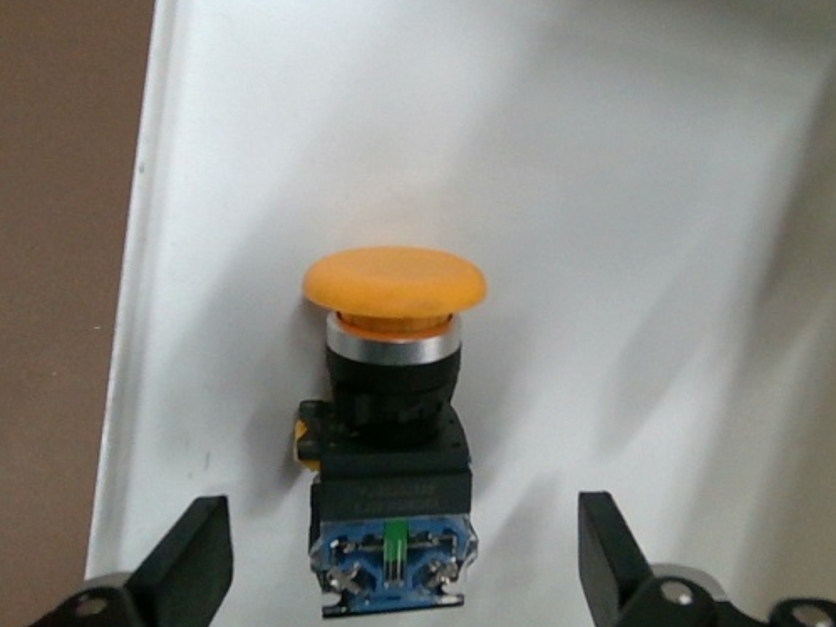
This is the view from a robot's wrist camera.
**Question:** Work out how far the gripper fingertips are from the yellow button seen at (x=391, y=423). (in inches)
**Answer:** 1.7 inches

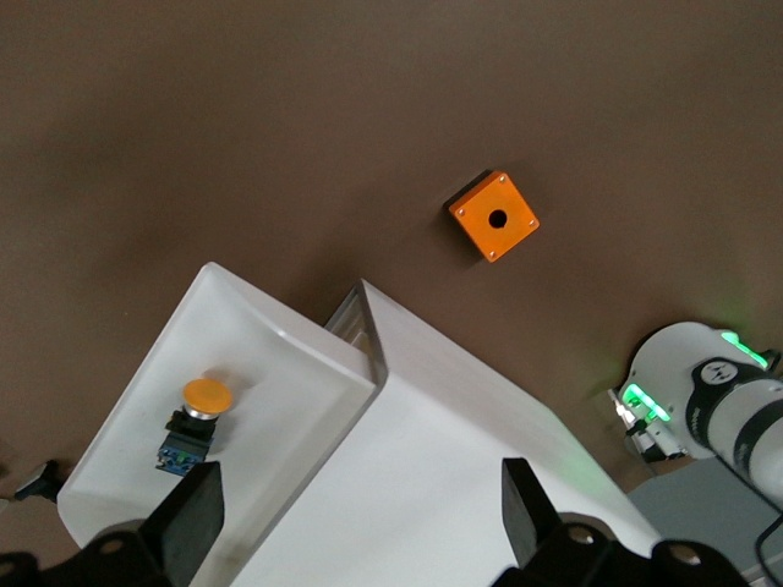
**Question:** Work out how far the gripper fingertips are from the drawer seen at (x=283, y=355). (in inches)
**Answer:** 9.7 inches

